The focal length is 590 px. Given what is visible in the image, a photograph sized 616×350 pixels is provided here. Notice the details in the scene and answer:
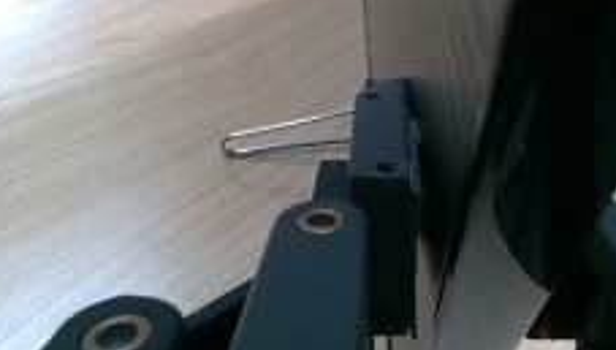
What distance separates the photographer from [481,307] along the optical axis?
0.248ft

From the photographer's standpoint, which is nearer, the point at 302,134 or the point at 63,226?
the point at 63,226

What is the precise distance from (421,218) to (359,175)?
0.62 inches

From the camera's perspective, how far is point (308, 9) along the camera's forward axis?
0.347 metres

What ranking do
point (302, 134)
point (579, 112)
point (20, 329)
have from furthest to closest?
point (302, 134) → point (20, 329) → point (579, 112)

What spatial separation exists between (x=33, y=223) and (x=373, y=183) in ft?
0.663

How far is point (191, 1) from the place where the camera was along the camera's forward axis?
328 millimetres

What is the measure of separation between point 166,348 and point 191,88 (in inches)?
9.72

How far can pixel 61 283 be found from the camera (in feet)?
0.779

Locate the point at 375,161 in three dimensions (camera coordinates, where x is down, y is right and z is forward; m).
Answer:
(-0.002, 0.010, 0.084)

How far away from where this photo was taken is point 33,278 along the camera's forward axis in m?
0.236

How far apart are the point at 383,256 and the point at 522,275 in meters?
0.022

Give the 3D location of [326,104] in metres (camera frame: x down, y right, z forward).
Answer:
(-0.038, 0.011, 0.311)

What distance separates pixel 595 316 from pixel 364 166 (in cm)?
3.6

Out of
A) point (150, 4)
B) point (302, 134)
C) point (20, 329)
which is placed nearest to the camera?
point (20, 329)

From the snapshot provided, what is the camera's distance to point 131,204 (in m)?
0.259

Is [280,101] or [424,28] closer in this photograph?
[424,28]

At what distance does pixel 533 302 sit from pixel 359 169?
29 mm

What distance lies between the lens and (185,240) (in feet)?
0.840

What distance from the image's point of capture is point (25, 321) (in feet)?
0.749

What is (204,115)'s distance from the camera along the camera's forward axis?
0.955 ft

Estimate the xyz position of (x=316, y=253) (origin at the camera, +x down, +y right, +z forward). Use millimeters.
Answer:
(9, 1, 71)

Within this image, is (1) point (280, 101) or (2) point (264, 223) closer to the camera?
(2) point (264, 223)
